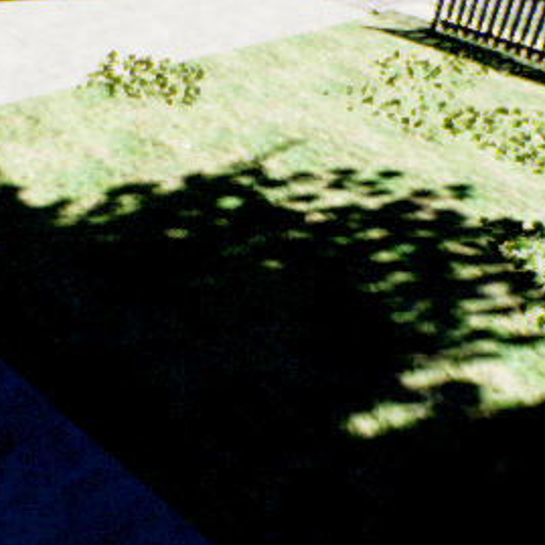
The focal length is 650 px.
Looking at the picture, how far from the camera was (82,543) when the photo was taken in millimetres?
3039

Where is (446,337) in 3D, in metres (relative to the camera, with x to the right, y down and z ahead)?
(1.23, 0.44, 4.63)

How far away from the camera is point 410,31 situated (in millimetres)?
11444

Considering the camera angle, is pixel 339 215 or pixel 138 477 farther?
pixel 339 215

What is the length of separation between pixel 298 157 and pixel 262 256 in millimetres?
1885

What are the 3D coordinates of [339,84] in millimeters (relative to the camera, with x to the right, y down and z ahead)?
(902, -2565, 8581)

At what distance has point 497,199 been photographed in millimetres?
6506

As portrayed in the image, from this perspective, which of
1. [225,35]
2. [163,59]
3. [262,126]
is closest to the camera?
[262,126]

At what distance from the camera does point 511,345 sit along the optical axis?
4673 mm

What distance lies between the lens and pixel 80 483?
328cm

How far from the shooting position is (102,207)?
5275 mm

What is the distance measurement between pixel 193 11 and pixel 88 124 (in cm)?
487

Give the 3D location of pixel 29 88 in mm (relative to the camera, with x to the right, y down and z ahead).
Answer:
(-2666, -2040, 6944)

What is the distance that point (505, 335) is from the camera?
4758mm

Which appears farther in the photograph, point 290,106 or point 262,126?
point 290,106

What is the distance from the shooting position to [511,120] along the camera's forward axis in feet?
27.1

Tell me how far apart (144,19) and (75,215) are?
567 centimetres

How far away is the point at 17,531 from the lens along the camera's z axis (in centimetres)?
303

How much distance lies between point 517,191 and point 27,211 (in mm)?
4798

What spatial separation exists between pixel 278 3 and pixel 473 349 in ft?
29.9

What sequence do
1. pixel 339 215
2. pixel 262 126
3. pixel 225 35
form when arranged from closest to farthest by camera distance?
1. pixel 339 215
2. pixel 262 126
3. pixel 225 35

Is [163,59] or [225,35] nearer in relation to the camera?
[163,59]

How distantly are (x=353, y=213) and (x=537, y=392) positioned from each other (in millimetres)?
2233
